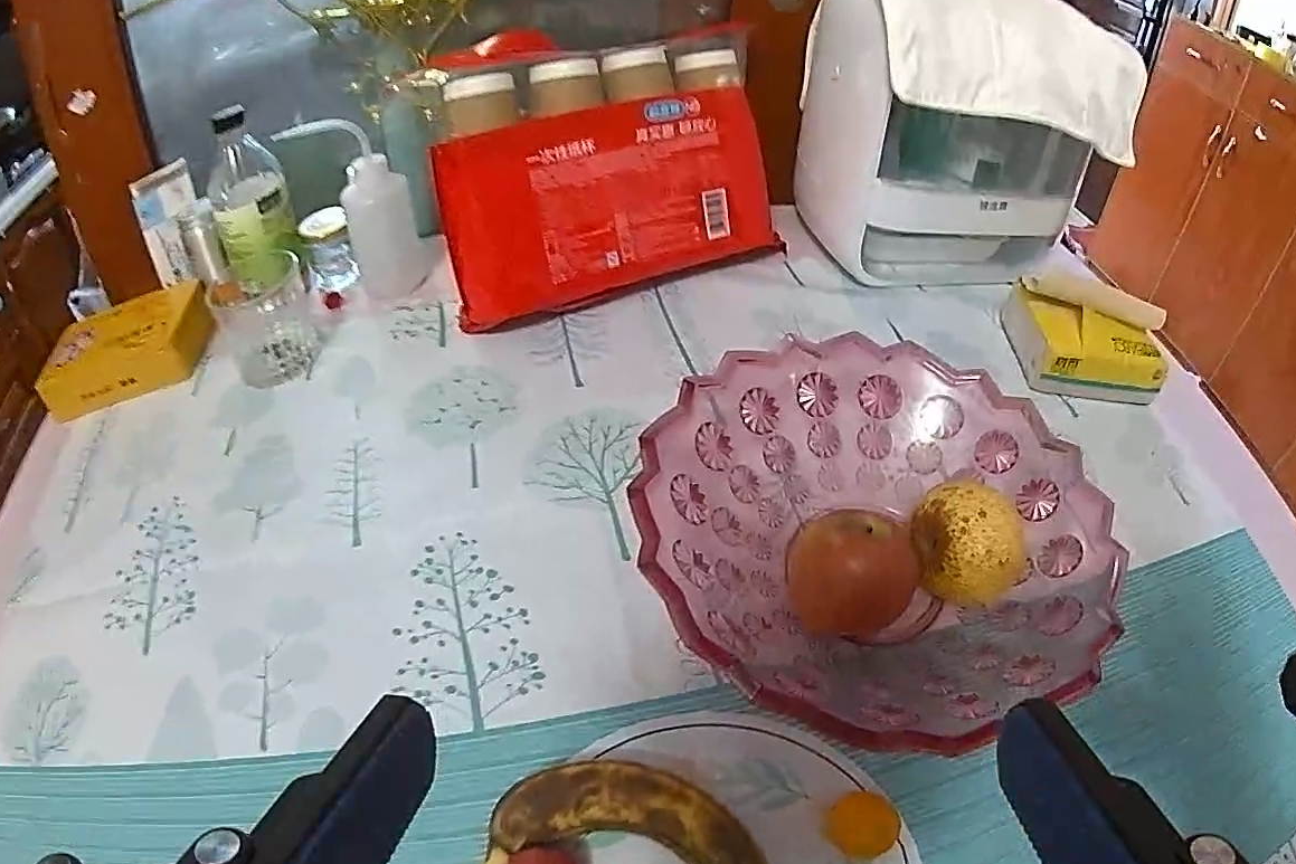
**Hit the red apple sideways toward the nearest side edge of the frame. Which way is that, left or right? Format: JSON**
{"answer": "right"}

**If the camera panned left, would the yellow pear's distance from the centre of the view grow? Format: JSON**
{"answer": "yes"}

**Using the usual image convention with the origin at the top-left corner, which has a greater row index: the browned banana or the yellow pear? Format: JSON**
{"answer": "the browned banana"}

**Which way, left or right, should the view swing so the shot moves off the yellow pear and onto the browned banana? Format: JSON**
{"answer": "left"}

**Suppose wrapping paper unrolled sideways across the frame reached the browned banana first and the red apple second. Which edge, left or right, did it start at? Format: JSON**
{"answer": "left"}

